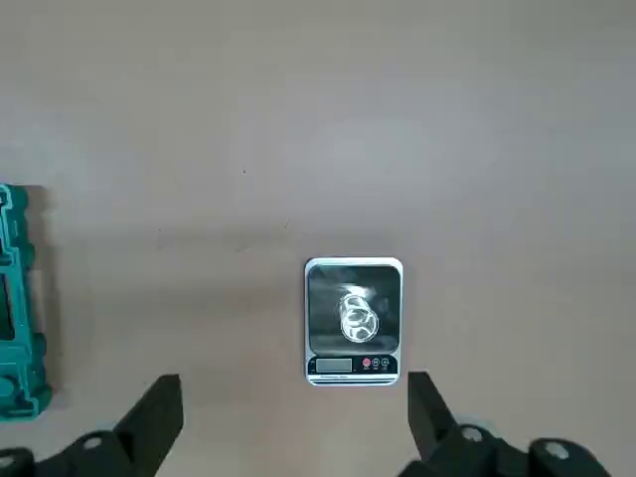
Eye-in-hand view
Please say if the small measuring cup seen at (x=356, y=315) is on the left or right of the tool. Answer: right
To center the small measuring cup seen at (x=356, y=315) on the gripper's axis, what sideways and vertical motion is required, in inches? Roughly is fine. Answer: 2 inches right / 4 inches down
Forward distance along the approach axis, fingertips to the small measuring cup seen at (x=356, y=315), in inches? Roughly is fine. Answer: 16 inches
